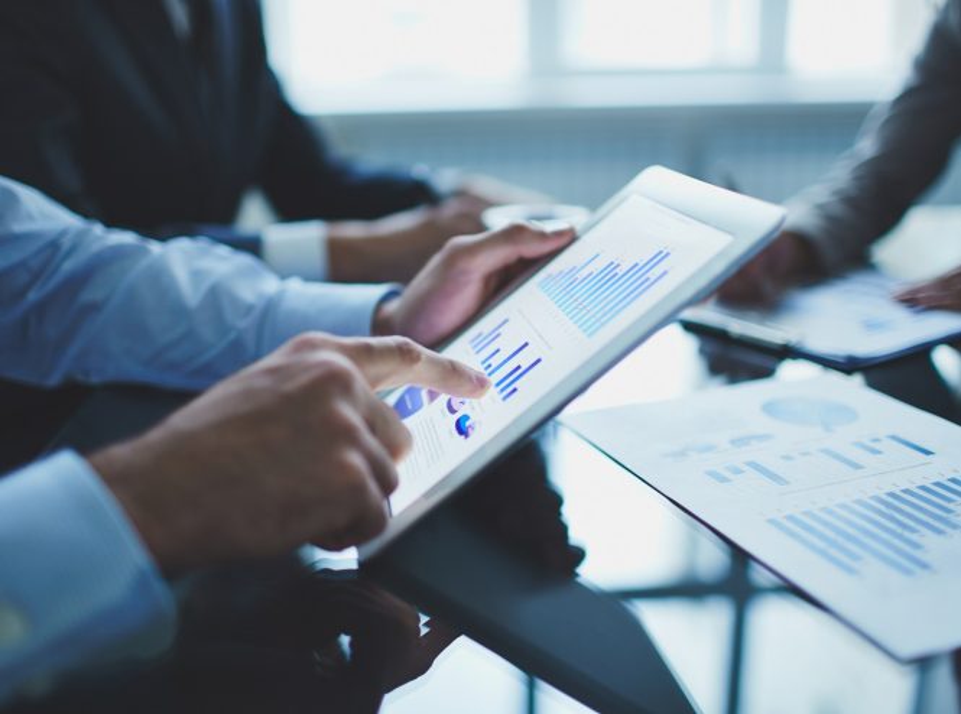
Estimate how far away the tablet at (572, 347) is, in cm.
48.9
